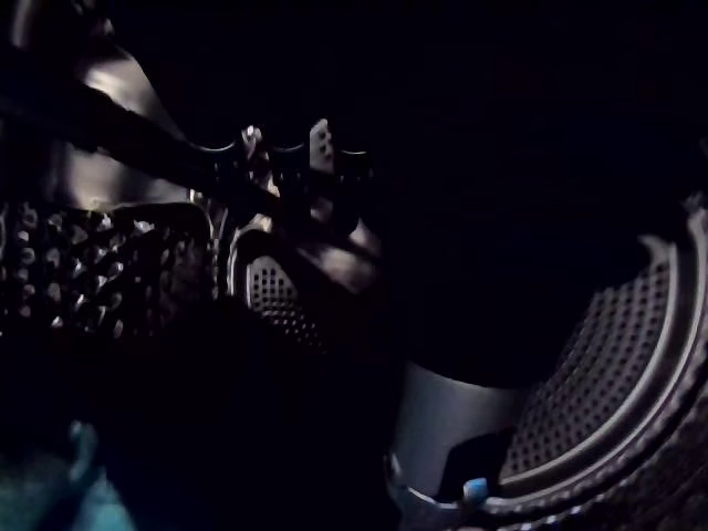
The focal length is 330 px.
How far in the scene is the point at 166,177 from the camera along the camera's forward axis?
12.0 cm

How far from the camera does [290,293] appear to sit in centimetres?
49.9

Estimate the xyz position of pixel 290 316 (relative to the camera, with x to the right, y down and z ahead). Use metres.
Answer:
(-0.107, 0.060, 0.493)

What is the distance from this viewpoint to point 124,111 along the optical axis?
10.0 centimetres

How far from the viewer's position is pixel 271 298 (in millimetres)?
506

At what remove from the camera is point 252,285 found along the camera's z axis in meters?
0.51

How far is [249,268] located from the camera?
514 millimetres

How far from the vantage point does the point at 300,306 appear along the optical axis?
0.49m

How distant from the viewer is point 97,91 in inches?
3.71

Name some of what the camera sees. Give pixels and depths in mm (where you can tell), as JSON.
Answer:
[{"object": "drum", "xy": [620, 365]}, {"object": "paddle", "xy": [276, 299], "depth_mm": 504}]
